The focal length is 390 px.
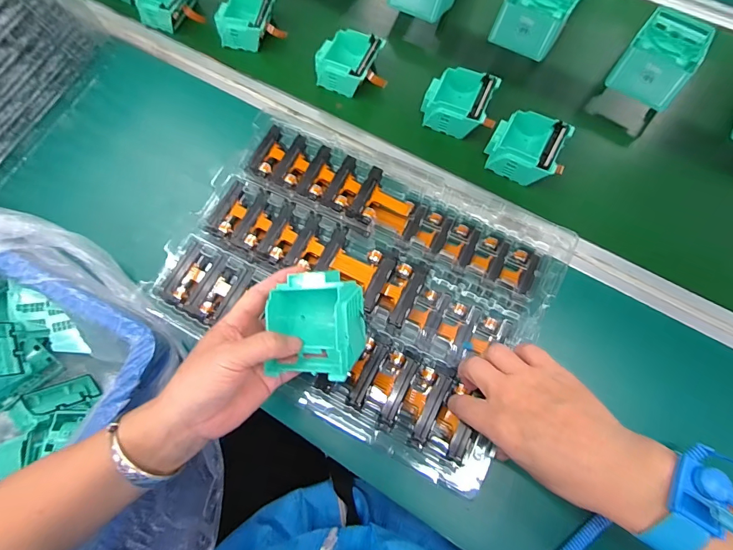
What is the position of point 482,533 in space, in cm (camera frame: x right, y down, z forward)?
(10.6, 23.7, 35.8)

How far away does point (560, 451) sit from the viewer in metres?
0.26

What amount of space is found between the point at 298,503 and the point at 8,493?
28.5 cm

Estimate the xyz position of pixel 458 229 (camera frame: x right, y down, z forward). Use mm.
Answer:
(102, -50, 432)

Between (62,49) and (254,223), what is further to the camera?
(62,49)

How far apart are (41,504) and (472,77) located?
1.887 ft

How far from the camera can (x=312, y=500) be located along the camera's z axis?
45.7 cm

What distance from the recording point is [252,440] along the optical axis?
0.68m

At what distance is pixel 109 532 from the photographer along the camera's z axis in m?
0.39

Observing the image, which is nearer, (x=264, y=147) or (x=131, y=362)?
(x=131, y=362)

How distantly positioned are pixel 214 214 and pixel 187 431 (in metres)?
0.24

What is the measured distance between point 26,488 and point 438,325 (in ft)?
1.12

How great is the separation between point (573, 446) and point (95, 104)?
0.69 m

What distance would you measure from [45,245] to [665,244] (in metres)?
0.97

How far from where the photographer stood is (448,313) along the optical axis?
0.41 metres

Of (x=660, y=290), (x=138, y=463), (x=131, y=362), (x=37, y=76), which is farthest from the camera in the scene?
(x=37, y=76)

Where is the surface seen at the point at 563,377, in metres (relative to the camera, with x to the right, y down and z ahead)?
(0.147, 0.077, 0.291)

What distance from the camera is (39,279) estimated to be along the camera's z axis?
39.6cm

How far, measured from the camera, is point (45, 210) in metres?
0.55

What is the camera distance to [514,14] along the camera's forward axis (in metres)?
0.50

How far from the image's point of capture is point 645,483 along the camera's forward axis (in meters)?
0.23

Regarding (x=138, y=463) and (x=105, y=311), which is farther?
(x=105, y=311)

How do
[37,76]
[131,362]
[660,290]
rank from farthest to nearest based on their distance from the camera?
[37,76] → [660,290] → [131,362]
